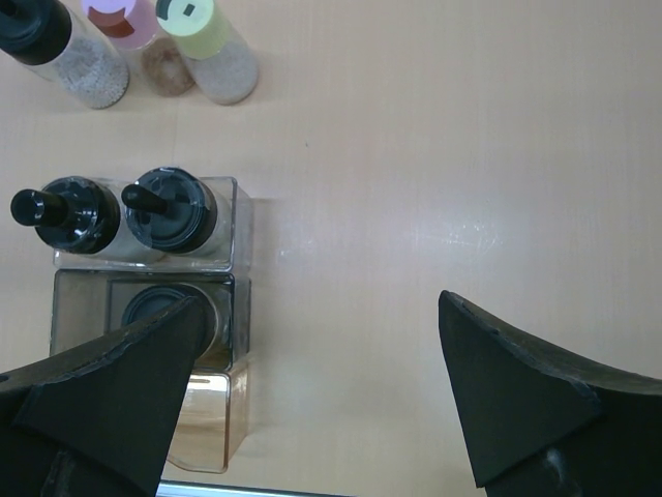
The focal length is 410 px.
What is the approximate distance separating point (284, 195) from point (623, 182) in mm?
318

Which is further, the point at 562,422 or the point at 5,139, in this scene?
the point at 5,139

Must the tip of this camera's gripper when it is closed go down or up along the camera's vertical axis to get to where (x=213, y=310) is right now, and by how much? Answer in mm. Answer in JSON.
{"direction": "down", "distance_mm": 25}

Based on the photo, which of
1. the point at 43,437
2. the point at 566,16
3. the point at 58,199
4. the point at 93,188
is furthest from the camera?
the point at 566,16

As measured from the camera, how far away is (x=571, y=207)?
1.236 feet

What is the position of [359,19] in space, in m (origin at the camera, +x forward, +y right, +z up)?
(0.410, 0.027, 0.234)

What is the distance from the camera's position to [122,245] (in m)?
0.328

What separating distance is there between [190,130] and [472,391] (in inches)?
15.35

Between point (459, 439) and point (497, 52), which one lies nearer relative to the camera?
point (459, 439)

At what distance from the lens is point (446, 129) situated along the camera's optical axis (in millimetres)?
393

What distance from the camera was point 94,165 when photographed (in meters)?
0.422

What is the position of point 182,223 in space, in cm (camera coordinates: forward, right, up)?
(28.8, -10.6, 2.0)

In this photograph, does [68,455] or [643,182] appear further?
[643,182]

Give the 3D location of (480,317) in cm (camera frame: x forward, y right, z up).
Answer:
(11.5, 4.1, -1.8)

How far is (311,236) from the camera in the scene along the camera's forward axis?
0.395 meters

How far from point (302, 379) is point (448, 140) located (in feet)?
0.875

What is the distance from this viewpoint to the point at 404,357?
1.240ft

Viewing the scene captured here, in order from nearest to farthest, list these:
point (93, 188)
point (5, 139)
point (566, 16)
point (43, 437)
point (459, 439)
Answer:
point (43, 437) → point (93, 188) → point (459, 439) → point (566, 16) → point (5, 139)

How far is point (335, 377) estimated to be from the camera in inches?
15.05

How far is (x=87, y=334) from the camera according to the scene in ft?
1.242

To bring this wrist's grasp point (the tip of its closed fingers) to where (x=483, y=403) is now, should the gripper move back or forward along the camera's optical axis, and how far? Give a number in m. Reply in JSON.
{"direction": "back", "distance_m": 0.045}

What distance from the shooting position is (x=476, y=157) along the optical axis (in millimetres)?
388

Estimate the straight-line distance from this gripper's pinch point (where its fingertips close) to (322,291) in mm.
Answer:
241

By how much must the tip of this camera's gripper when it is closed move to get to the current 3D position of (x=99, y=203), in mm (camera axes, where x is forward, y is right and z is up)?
(149, -166, 55)

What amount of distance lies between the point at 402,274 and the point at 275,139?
0.183m

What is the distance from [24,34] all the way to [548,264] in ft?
1.577

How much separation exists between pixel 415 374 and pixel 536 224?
0.179 meters
